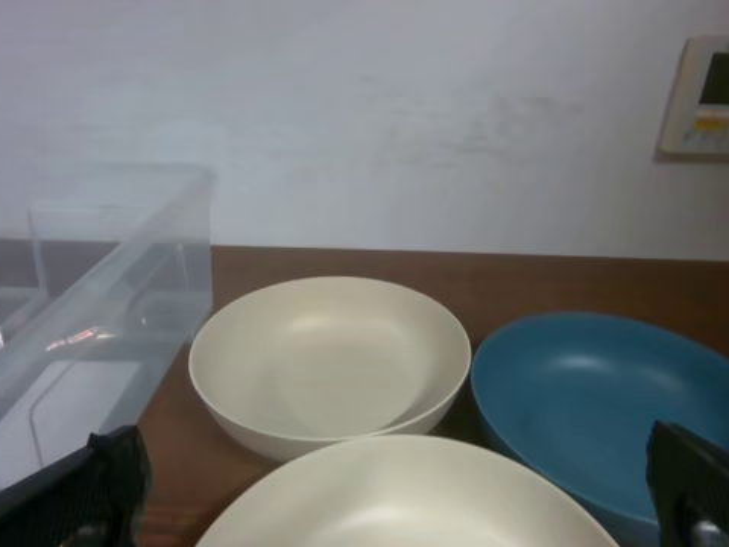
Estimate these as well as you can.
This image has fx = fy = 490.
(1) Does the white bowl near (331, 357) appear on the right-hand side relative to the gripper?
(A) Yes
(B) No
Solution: (B) No
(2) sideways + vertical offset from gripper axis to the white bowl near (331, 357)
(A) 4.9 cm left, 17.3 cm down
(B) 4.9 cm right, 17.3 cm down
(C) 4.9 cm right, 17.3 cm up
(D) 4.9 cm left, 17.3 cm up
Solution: (A) 4.9 cm left, 17.3 cm down
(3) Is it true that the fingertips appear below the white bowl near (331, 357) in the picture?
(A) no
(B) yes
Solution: (B) yes
